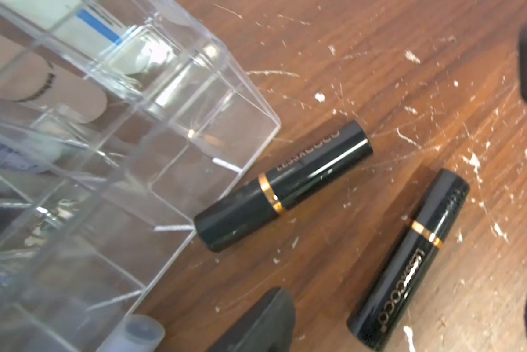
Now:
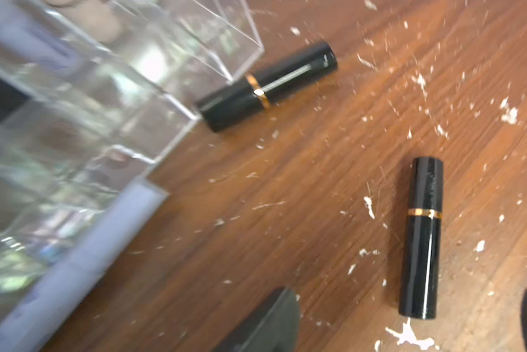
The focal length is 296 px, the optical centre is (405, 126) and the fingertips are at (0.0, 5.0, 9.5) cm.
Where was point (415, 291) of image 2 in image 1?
out of view
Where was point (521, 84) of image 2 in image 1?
out of view
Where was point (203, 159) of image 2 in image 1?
[207, 280]
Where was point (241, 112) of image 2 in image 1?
[251, 227]
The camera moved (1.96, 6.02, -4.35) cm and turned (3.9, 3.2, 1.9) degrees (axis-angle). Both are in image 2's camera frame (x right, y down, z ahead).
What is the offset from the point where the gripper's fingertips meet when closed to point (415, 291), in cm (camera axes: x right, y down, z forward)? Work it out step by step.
Match in image 1: out of view, so can't triangulate
Estimated depth: about 15.4 cm
Right of the camera: about 0.5 cm
Down from the camera: about 8.0 cm
Offset = (right, down, depth) - fingertips = (0.5, 8.0, 15.4) - (0.0, 5.0, 9.5) = (0.5, 3.0, 5.9) cm
Would closing now pinch that exact spot? no
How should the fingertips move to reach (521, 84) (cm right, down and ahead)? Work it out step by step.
Match in image 1: out of view, so can't triangulate
Estimated depth: about 23.4 cm
Right of the camera: about 9.2 cm
Down from the camera: about -3.1 cm
Offset = (right, down, depth) - fingertips = (9.2, -3.1, 23.4) - (0.0, 5.0, 9.5) = (9.2, -8.1, 13.9) cm
Would closing now pinch that exact spot? no
